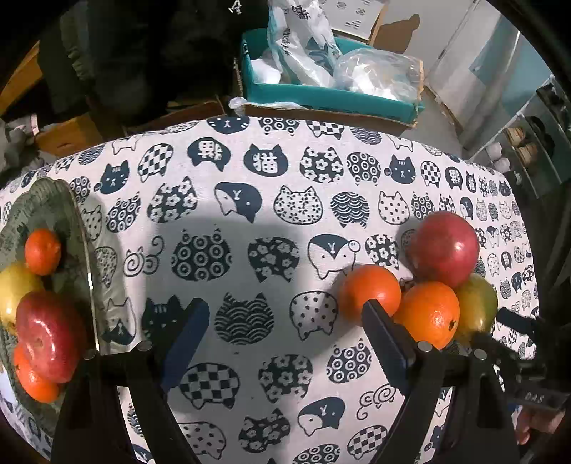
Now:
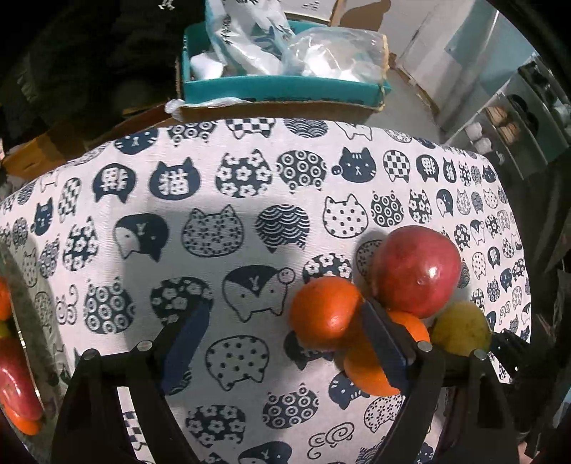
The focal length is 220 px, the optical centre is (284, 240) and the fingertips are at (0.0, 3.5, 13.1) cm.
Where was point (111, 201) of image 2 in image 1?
[210, 168]
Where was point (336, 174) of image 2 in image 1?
[387, 175]
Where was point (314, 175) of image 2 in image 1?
[372, 173]
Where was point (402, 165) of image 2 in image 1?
[434, 173]
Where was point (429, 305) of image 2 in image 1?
[455, 276]
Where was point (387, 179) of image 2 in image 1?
[423, 183]
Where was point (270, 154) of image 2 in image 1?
[341, 152]
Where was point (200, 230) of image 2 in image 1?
[289, 202]
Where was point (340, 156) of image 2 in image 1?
[390, 161]
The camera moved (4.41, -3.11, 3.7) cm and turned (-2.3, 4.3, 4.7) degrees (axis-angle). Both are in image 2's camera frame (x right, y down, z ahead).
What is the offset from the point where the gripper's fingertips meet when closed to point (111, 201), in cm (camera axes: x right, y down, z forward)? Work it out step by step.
In image 1: (210, 168)
Lens distortion: too large to triangulate
Depth by eye ≈ 11.5 cm
Right of the camera ≈ -11.9 cm
Down from the camera ≈ -2.7 cm
Offset = (right, down, depth) - fingertips = (-11.9, -2.7, 11.5) - (0.0, 3.5, 13.1) = (-11.9, -6.2, -1.6) cm
Would closing now pinch that exact spot? no
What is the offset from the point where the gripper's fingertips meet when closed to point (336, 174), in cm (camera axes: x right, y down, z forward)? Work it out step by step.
In image 1: (387, 175)
Lens distortion: too large to triangulate
Depth by eye ≈ 17.6 cm
Right of the camera ≈ 4.5 cm
Down from the camera ≈ -5.6 cm
Offset = (right, down, depth) - fingertips = (4.5, -5.6, 17.6) - (0.0, 3.5, 13.1) = (4.5, -9.1, 4.5) cm
Would closing now pinch that exact spot? no
